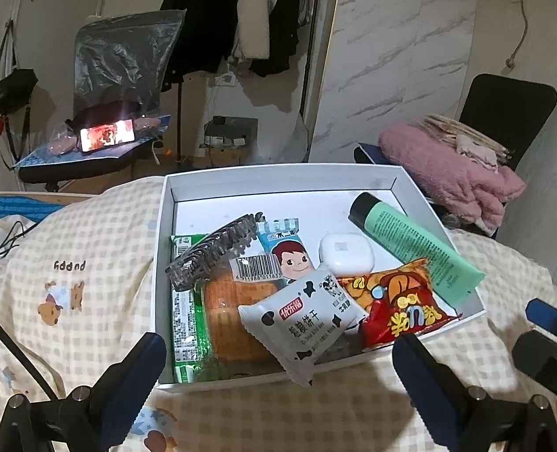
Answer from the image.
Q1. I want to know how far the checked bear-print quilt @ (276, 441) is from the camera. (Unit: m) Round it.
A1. ~0.14 meters

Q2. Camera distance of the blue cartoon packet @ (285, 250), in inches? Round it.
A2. ~9 inches

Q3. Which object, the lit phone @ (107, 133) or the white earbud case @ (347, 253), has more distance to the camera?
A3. the lit phone

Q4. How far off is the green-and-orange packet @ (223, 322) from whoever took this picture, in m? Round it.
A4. ~0.15 meters

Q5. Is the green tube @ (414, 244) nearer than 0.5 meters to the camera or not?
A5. yes

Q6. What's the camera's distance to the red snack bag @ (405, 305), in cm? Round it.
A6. ~17 centimeters

